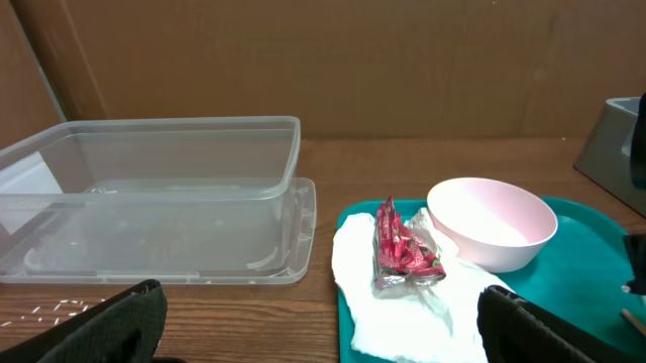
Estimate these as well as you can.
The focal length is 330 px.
Right now, the red snack wrapper is 22.4 centimetres from the gripper tips.
To be level with the white napkin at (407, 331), the gripper must still advance 10.5 centimetres.
For the TCP to aim directly at the white napkin, the required in-plane correction is 6.5 centimetres right and 14.2 centimetres down.
